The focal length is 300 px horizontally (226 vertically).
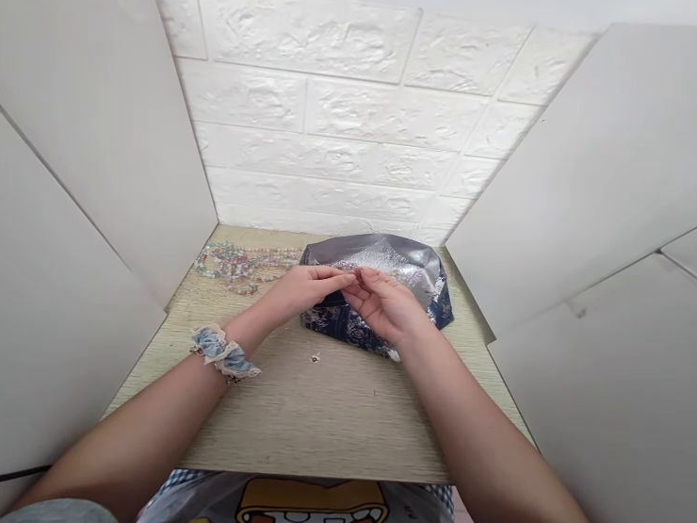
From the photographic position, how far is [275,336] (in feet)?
1.138

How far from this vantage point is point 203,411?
0.241 meters

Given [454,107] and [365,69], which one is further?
[454,107]

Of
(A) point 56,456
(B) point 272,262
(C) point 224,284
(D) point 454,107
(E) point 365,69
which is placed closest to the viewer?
(A) point 56,456

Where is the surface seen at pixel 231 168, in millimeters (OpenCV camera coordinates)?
(-162, -171, 402)

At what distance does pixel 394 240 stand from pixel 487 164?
0.175 meters

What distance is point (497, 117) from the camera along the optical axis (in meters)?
0.350

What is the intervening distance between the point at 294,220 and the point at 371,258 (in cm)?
15.3

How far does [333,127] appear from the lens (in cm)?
35.5

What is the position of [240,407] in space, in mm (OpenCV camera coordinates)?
(-104, 187, 281)

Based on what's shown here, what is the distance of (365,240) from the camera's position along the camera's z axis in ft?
1.469

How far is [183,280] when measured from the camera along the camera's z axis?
386 millimetres

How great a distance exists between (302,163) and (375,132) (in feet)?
0.344

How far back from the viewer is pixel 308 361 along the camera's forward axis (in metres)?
0.331

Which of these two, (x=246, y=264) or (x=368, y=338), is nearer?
(x=368, y=338)

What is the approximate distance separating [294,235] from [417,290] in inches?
9.08

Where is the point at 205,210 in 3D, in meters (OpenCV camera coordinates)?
(-0.210, -0.100, 0.425)

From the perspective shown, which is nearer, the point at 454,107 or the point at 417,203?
the point at 454,107

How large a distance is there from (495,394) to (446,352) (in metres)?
0.115

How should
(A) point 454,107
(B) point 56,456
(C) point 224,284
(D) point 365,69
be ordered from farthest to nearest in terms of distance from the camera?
1. (C) point 224,284
2. (A) point 454,107
3. (D) point 365,69
4. (B) point 56,456

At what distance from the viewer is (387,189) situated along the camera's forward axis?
1.430 feet

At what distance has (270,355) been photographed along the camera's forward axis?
1.075ft

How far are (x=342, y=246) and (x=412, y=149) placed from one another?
0.189 m
